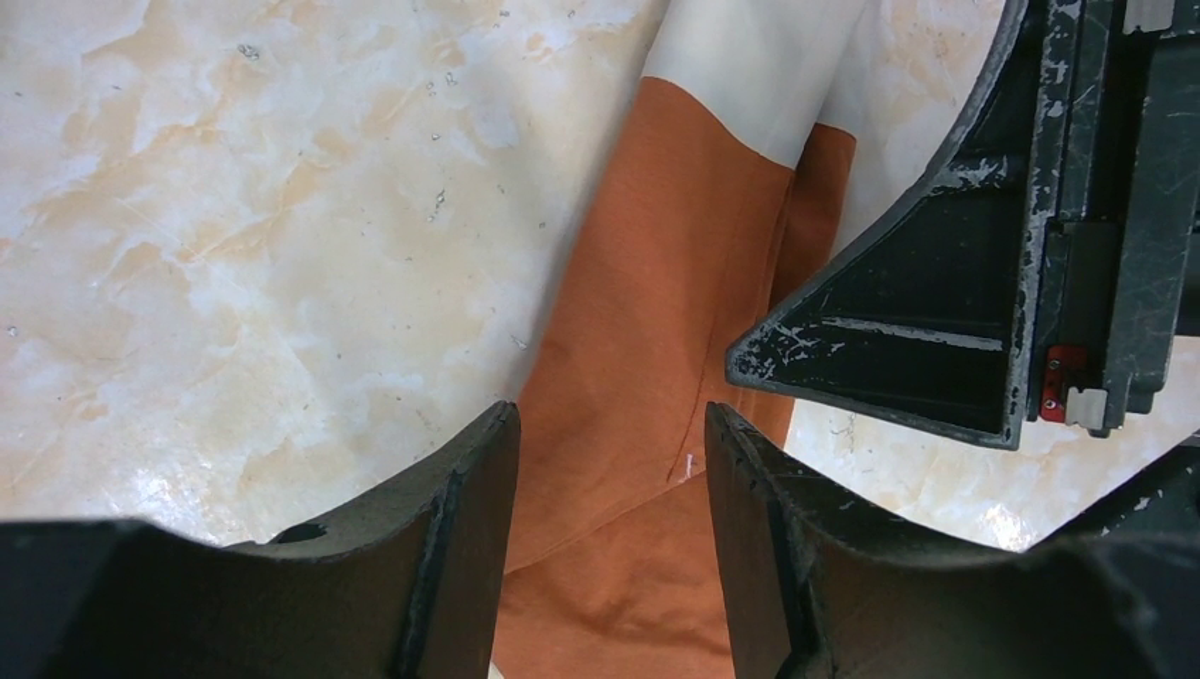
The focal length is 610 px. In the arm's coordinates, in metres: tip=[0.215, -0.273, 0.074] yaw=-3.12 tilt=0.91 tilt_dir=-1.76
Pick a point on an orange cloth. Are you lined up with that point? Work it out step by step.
Orange cloth: pixel (711, 227)
Going straight down, the gripper lands at: (572, 401)
Offset right in the picture ≈ 0.047 m
Offset up in the picture ≈ 0.058 m
Picture right, in the arm's axes = (cos(yaw), sin(yaw)) = (cos(-3.12), sin(-3.12)) = (-1.000, -0.022)
Picture up, in the arm's axes = (-sin(yaw), cos(yaw)) = (0.022, -1.000)
Move = offset right × picture right + offset up × picture up = 0.047 × (-1.000, -0.022) + 0.058 × (0.022, -1.000) = (-0.046, -0.059) m
Target = tip + move = (0.215, -0.273) + (-0.046, -0.059) = (0.169, -0.332) m
Distance to move = √((-0.046)² + (-0.059)²) = 0.075 m
Lined up (within 0.02 m)? 0.075 ≥ 0.02, so no
